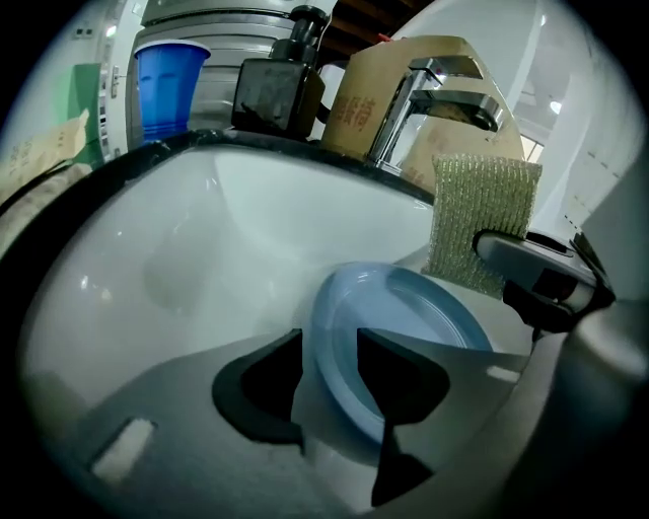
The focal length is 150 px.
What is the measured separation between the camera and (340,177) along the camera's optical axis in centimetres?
15.1

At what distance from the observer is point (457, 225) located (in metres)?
0.104

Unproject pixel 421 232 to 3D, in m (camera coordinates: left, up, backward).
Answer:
(-0.159, 0.039, -0.232)

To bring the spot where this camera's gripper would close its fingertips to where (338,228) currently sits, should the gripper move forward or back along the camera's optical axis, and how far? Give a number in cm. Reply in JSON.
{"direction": "forward", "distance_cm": 7.9}

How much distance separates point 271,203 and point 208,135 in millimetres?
85

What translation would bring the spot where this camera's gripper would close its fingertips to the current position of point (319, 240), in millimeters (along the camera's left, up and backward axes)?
(17, 73, -82)

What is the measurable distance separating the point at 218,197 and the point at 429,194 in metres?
0.258

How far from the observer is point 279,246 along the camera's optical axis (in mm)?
178

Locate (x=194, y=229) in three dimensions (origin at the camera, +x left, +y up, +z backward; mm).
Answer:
(96, 19, -89)

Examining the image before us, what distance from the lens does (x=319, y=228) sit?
182 mm

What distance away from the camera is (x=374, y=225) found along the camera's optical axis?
0.201 meters

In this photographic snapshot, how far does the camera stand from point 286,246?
0.595 ft

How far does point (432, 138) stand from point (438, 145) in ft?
0.081

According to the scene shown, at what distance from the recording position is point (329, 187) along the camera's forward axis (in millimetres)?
155

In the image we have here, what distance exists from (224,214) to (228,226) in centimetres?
1.3

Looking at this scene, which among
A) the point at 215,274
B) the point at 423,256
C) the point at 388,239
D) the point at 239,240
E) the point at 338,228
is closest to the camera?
the point at 215,274

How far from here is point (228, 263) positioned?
12.8 cm

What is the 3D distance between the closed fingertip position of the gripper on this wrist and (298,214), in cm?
12.0

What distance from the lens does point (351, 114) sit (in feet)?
1.058

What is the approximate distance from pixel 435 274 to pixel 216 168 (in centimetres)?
23.2

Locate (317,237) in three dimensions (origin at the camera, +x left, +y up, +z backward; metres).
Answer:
(0.011, 0.023, -0.189)

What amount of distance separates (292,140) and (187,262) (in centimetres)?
12.6

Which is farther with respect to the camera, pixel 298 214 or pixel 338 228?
pixel 338 228

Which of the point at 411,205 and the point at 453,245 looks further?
the point at 411,205

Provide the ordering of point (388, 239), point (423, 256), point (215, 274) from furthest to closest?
point (423, 256) > point (388, 239) > point (215, 274)

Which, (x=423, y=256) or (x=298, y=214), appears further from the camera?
(x=423, y=256)

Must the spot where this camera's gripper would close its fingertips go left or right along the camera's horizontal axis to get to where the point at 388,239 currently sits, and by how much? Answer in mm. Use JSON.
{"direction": "right", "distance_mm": 86}
